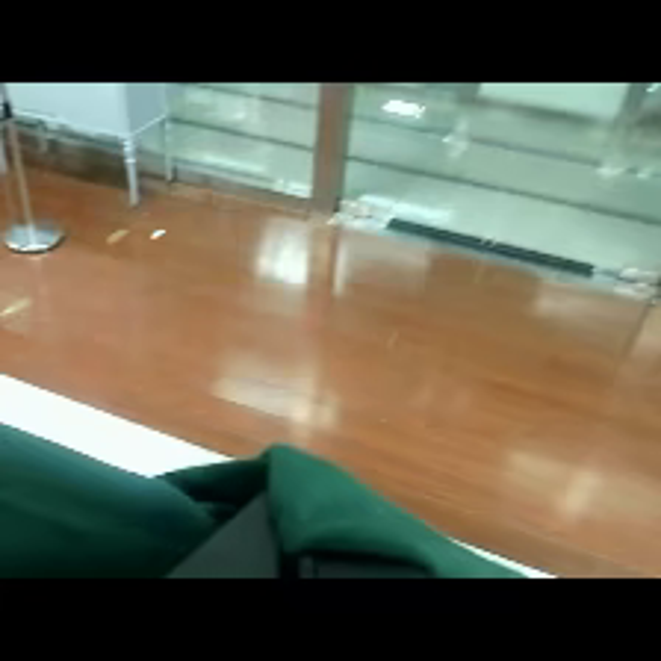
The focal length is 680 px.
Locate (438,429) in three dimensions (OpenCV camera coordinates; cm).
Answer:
(39.2, 16.1, 175.3)

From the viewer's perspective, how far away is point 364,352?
6.515 feet

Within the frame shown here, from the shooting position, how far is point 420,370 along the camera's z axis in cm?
192.8

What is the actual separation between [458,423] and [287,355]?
520mm

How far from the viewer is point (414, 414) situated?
1.792 metres

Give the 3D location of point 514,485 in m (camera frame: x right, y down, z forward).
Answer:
(0.542, 0.282, 1.610)

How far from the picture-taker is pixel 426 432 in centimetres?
174.1

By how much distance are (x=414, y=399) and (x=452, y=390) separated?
119mm

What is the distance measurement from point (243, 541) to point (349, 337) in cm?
190.2

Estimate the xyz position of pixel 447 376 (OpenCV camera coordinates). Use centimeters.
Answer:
(45.3, 2.5, 191.4)

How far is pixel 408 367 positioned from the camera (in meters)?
1.936

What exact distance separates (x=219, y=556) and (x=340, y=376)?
5.812 ft

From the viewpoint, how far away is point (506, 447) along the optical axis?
170.7 centimetres

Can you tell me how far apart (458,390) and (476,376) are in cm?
8.9

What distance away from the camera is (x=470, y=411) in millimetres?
1805

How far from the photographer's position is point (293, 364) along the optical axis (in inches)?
76.27

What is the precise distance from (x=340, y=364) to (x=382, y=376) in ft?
0.406

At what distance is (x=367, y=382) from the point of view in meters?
1.885
